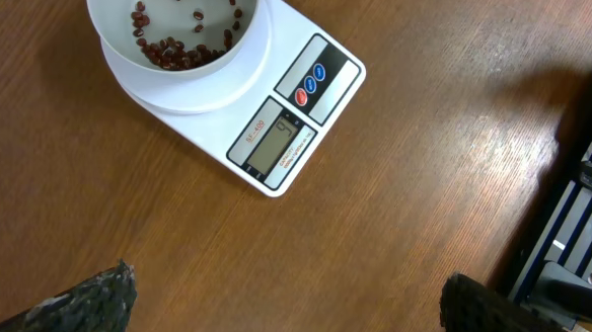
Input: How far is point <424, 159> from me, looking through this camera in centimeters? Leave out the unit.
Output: 32.6
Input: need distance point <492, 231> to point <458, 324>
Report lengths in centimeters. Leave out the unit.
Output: 28.0
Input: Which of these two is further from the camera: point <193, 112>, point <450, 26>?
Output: point <450, 26>
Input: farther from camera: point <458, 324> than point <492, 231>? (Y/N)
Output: N.
